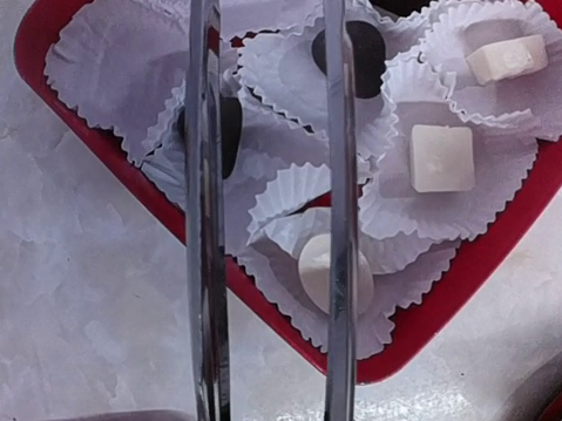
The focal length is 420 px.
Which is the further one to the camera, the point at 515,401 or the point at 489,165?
the point at 515,401

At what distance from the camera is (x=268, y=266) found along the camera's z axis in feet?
0.54

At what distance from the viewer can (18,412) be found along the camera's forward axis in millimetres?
188

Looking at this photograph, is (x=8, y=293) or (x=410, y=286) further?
(x=8, y=293)

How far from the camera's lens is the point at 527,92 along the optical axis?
16.1cm

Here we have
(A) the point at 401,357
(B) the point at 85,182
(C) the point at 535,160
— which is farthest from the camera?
(B) the point at 85,182

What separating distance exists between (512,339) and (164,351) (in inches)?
6.92

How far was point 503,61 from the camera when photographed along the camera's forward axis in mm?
156

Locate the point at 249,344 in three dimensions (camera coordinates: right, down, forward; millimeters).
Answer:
(-15, 62, 185)

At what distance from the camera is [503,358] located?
186mm

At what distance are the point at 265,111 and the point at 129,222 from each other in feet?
0.27

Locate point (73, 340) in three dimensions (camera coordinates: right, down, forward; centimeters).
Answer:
(-10.5, 6.6, 18.5)

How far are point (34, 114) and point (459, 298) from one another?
20.6cm

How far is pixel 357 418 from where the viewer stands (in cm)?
18.7

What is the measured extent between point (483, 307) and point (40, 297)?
223mm

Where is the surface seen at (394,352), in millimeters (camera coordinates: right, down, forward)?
(40, 50, 137)

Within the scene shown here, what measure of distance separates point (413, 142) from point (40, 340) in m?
0.21

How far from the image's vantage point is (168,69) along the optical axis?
164 mm

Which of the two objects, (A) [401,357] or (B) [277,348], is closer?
(A) [401,357]

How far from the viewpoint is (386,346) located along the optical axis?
0.474 ft

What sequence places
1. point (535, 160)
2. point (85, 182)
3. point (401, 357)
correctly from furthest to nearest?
point (85, 182)
point (535, 160)
point (401, 357)

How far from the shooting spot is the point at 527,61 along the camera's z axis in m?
0.15

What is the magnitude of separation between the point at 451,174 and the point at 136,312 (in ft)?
0.51
